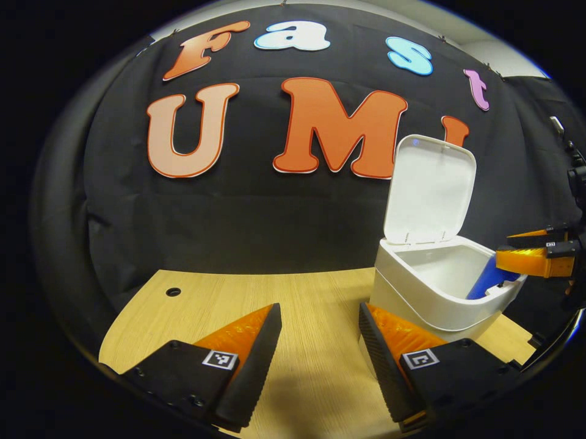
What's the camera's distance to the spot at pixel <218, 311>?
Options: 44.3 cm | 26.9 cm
44.3 cm
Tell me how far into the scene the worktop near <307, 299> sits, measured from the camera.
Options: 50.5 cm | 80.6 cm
50.5 cm
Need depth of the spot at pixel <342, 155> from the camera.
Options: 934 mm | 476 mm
476 mm
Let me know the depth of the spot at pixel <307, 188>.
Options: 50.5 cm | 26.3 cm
50.5 cm
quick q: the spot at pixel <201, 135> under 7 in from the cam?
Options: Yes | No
No
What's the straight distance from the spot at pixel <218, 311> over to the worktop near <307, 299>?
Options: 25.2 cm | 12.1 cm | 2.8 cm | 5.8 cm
25.2 cm
